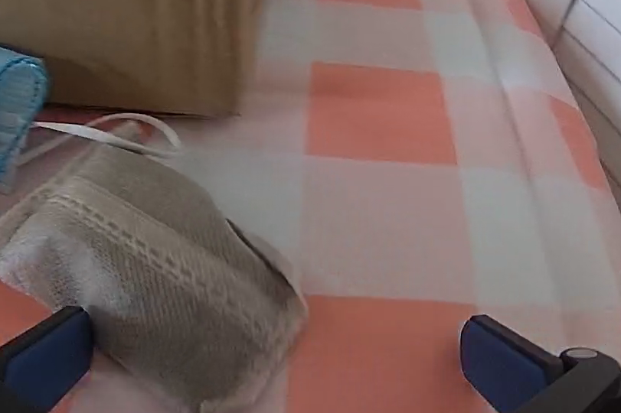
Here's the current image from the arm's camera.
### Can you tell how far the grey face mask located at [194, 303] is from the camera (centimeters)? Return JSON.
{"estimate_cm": 13.8}

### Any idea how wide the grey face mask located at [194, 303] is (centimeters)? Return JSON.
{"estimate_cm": 5.0}

